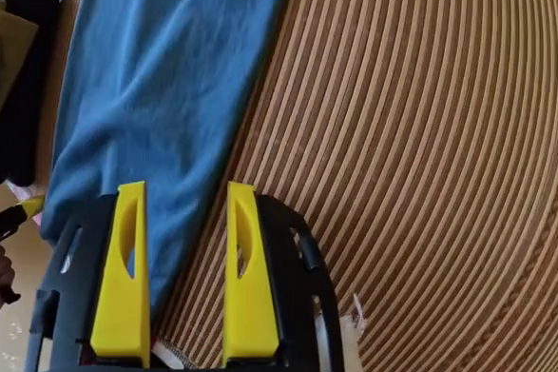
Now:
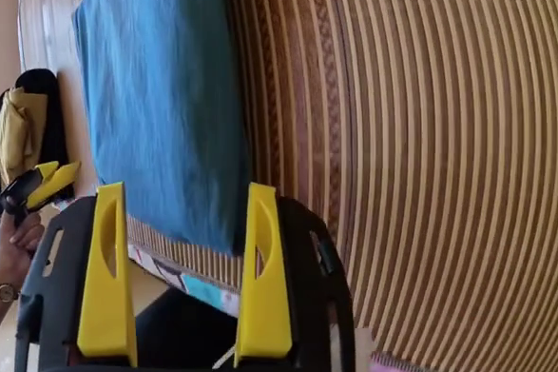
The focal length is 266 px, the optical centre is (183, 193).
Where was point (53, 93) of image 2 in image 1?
[48, 26]
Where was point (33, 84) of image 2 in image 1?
[23, 2]
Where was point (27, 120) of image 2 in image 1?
out of view
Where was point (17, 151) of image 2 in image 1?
out of view
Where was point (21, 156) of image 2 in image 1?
out of view
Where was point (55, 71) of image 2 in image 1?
out of view
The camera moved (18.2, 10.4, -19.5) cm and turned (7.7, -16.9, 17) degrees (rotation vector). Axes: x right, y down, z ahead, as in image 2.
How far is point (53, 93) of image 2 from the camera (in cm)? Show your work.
In image 1: (48, 26)
Lens distortion: too large to triangulate
Estimated depth ≈ 64.1 cm
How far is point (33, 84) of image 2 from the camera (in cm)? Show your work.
In image 1: (23, 2)
Lens distortion: too large to triangulate
Estimated depth ≈ 60.3 cm
